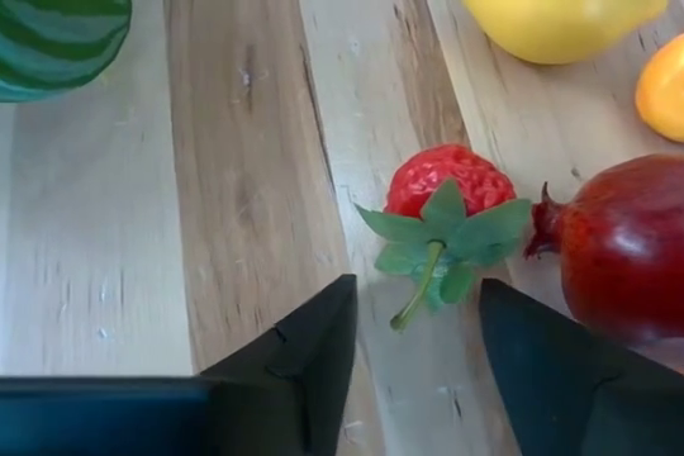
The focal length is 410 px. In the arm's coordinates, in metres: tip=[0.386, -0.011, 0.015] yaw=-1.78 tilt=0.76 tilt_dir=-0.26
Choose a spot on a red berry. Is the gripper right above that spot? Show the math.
Red berry: pixel (449, 160)
Spot straight below the gripper: (423, 303)
Error right in the image ≈ 0.003 m
Error up in the image ≈ 0.024 m
Image right, in the arm's axes = (cos(yaw), sin(yaw)) = (cos(-1.78), sin(-1.78)) = (-0.208, -0.978)
Image up, in the arm's axes = (-sin(yaw), cos(yaw)) = (0.978, -0.208)
Move = error right · image right + error up · image up = 0.003 · (-0.208, -0.978) + 0.024 · (0.978, -0.208) = (0.023, -0.008) m
Goal = tip + move = (0.386, -0.011) + (0.023, -0.008) = (0.409, -0.019) m
Distance to move = √(0.023² + (-0.008)²) = 0.024 m
Lined up (within 0.02 m)? 0.024 ≥ 0.02, so no
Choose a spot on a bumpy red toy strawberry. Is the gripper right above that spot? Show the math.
Bumpy red toy strawberry: pixel (451, 221)
Spot straight below the gripper: (423, 303)
Error right in the image ≈ 0.003 m
Error up in the image ≈ 0.011 m
Image right, in the arm's axes = (cos(yaw), sin(yaw)) = (cos(-1.78), sin(-1.78)) = (-0.208, -0.978)
Image up, in the arm's axes = (-sin(yaw), cos(yaw)) = (0.978, -0.208)
Move = error right · image right + error up · image up = 0.003 · (-0.208, -0.978) + 0.011 · (0.978, -0.208) = (0.010, -0.005) m
Goal = tip + move = (0.386, -0.011) + (0.010, -0.005) = (0.396, -0.016) m
Distance to move = √(0.010² + (-0.005)²) = 0.011 m
Lined up (within 0.02 m)? 0.011 < 0.02, so yes
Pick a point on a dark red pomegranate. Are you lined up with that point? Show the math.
Dark red pomegranate: pixel (668, 233)
Spot straight below the gripper: (423, 303)
Error right in the image ≈ 0.045 m
Error up in the image ≈ 0.005 m
Image right, in the arm's axes = (cos(yaw), sin(yaw)) = (cos(-1.78), sin(-1.78)) = (-0.208, -0.978)
Image up, in the arm's axes = (-sin(yaw), cos(yaw)) = (0.978, -0.208)
Move = error right · image right + error up · image up = 0.045 · (-0.208, -0.978) + 0.005 · (0.978, -0.208) = (-0.004, -0.045) m
Goal = tip + move = (0.386, -0.011) + (-0.004, -0.045) = (0.382, -0.056) m
Distance to move = √((-0.004)² + (-0.045)²) = 0.045 m
Lined up (within 0.02 m)? 0.045 ≥ 0.02, so no
